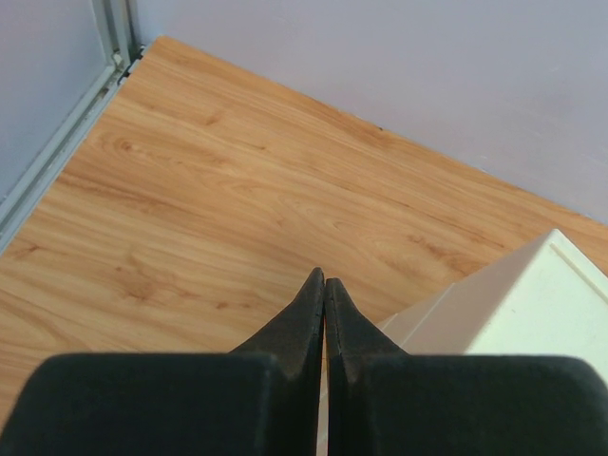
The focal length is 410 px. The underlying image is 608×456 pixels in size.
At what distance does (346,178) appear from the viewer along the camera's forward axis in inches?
17.72

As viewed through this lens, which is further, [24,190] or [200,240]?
[24,190]

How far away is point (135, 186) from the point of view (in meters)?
0.39

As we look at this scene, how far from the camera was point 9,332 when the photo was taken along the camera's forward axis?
31.9cm

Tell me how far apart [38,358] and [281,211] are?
0.763 feet

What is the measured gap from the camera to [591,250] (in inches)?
19.43

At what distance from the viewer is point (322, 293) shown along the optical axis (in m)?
0.12

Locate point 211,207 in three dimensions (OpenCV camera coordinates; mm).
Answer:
(-88, -19, 399)

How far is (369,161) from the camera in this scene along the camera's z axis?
18.40 inches

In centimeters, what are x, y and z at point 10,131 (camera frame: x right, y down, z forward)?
(-26.1, -8.6, 38.1)

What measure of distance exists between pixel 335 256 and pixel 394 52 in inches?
8.34

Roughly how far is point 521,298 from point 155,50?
45.3 centimetres

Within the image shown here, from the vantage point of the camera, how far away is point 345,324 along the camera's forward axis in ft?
0.31

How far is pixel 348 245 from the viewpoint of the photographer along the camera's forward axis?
417 mm

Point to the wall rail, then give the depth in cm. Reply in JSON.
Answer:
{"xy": [34, 180], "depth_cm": 42.0}

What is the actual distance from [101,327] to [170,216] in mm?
111

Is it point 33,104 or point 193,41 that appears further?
point 193,41

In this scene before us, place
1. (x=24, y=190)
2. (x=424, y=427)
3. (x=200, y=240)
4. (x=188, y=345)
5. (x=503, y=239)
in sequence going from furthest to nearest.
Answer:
(x=503, y=239) → (x=24, y=190) → (x=200, y=240) → (x=188, y=345) → (x=424, y=427)
